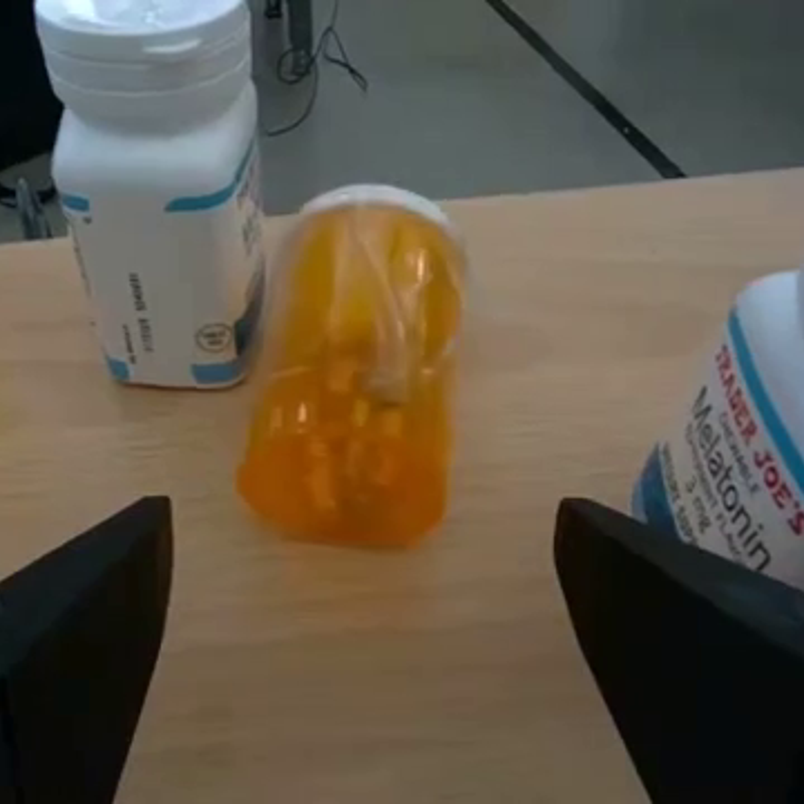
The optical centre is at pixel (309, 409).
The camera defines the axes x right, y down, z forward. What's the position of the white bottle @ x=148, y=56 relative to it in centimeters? (-2.8, -6.1, 12.5)
